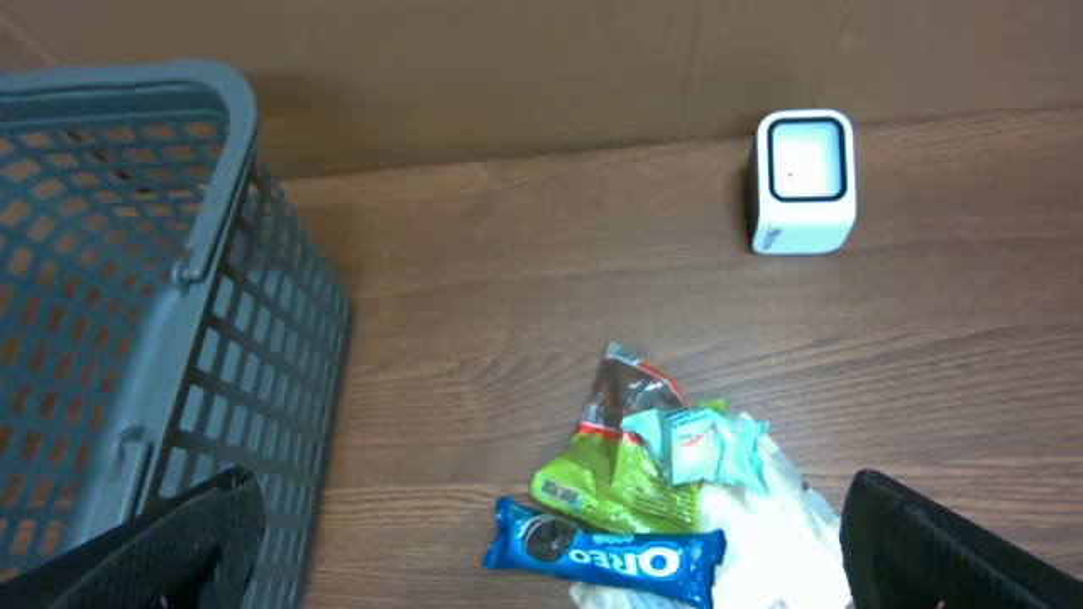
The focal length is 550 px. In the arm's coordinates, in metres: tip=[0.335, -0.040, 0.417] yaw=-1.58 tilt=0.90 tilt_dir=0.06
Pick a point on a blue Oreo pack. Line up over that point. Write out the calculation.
Blue Oreo pack: pixel (664, 565)
Where the gripper would land: (580, 553)
Gap right in the picture ~ 0.062 m
Gap up in the picture ~ -0.009 m
Picture right, in the arm's axes = (cos(yaw), sin(yaw)) = (cos(-1.58), sin(-1.58)) = (-0.009, -1.000)
Picture up, in the arm's axes = (-sin(yaw), cos(yaw)) = (1.000, -0.009)
Move = gap right * picture right + gap up * picture up = 0.062 * (-0.009, -1.000) + (-0.009) * (1.000, -0.009) = (-0.010, -0.062) m
Target = tip + move = (0.335, -0.040) + (-0.010, -0.062) = (0.325, -0.102) m
Length of the move = sqrt((-0.010)**2 + (-0.062)**2) = 0.063 m
Lined up before the move (within 0.02 m)? 0.063 >= 0.02, so no
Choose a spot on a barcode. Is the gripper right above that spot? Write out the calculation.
Barcode: pixel (559, 491)
Where the gripper would land: (580, 553)
Gap right in the picture ~ -0.018 m
Gap up in the picture ~ 0.050 m
Picture right, in the arm's axes = (cos(yaw), sin(yaw)) = (cos(-1.58), sin(-1.58)) = (-0.009, -1.000)
Picture up, in the arm's axes = (-sin(yaw), cos(yaw)) = (1.000, -0.009)
Move = gap right * picture right + gap up * picture up = -0.018 * (-0.009, -1.000) + 0.050 * (1.000, -0.009) = (0.050, 0.018) m
Target = tip + move = (0.335, -0.040) + (0.050, 0.018) = (0.385, -0.022) m
Length of the move = sqrt(0.050**2 + 0.018**2) = 0.053 m
Lined up (within 0.02 m)? 0.053 >= 0.02, so no
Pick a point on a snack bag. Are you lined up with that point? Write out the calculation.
Snack bag: pixel (603, 484)
Where the gripper would land: (580, 553)
Gap right in the picture ~ 0.020 m
Gap up in the picture ~ 0.053 m
Picture right, in the arm's axes = (cos(yaw), sin(yaw)) = (cos(-1.58), sin(-1.58)) = (-0.009, -1.000)
Picture up, in the arm's axes = (-sin(yaw), cos(yaw)) = (1.000, -0.009)
Move = gap right * picture right + gap up * picture up = 0.020 * (-0.009, -1.000) + 0.053 * (1.000, -0.009) = (0.053, -0.020) m
Target = tip + move = (0.335, -0.040) + (0.053, -0.020) = (0.388, -0.060) m
Length of the move = sqrt(0.053**2 + (-0.020)**2) = 0.057 m
Lined up (within 0.02 m)? 0.057 >= 0.02, so no
